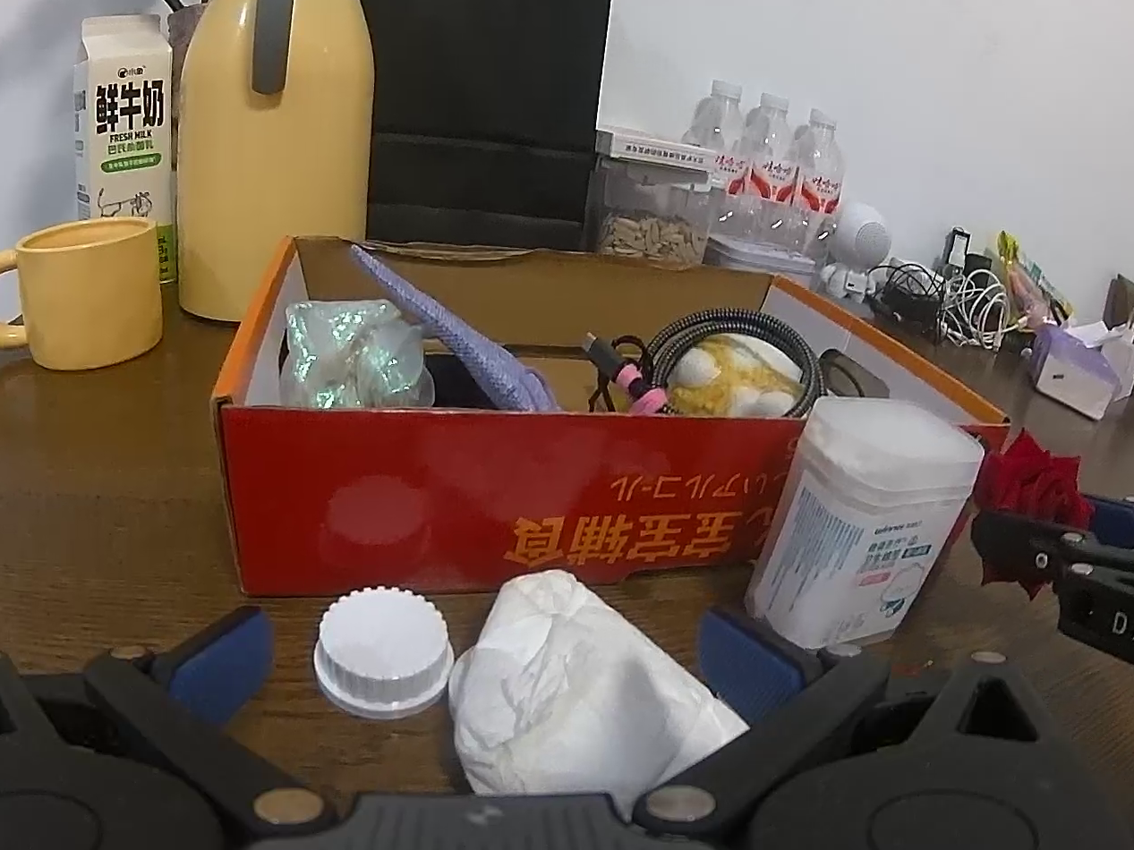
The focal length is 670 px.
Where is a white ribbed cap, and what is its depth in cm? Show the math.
Location: (383, 658)
Edge pixels: (314, 653), (453, 653)
Apparent size = 453 - 314 = 139 px
True size ~ 3.9 cm
Distance = focal length * true size / apparent size = 670 * 3.9 / 139 = 18.8 cm
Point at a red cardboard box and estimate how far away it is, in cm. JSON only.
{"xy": [428, 500], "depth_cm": 19.6}
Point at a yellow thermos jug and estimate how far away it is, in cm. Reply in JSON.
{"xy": [278, 72], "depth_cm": 33.7}
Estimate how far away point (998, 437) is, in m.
0.24
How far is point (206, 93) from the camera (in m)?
0.36
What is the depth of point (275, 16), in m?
0.31
